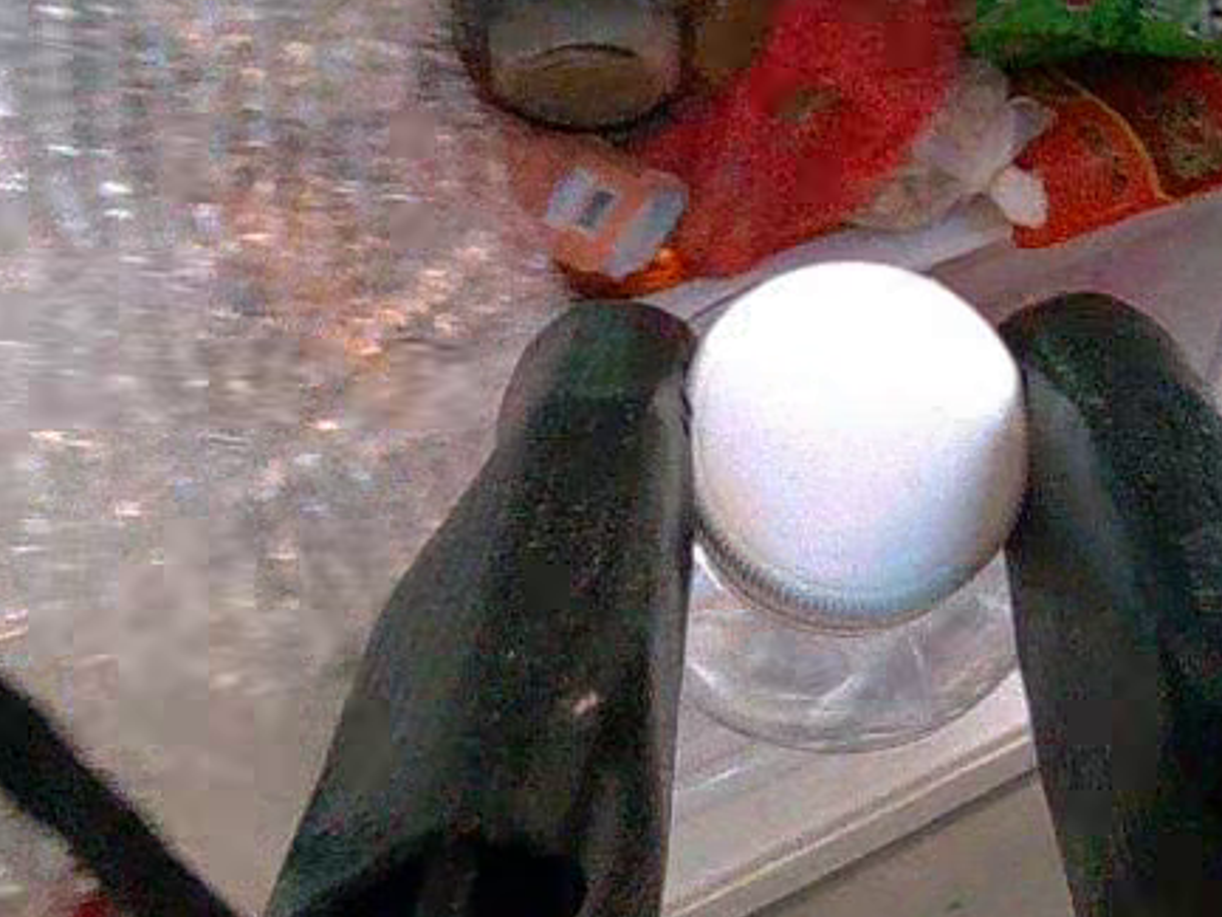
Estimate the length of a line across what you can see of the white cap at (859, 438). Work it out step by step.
True span ≈ 2.9 cm
Opposite edges: (853, 260), (867, 627)
Span in the image = √((867 - 853)² + (627 - 260)²) = 367 px
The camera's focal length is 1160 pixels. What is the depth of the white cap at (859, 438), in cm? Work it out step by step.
Distance = focal length × true span / span in the image = 1160 × 2.9 / 367 = 9.2 cm
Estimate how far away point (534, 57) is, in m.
0.480
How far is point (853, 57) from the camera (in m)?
0.486
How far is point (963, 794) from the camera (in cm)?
69.0
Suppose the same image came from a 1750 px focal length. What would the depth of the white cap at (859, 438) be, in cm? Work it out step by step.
Distance = focal length × true span / span in the image = 1750 × 2.9 / 367 = 13.8 cm
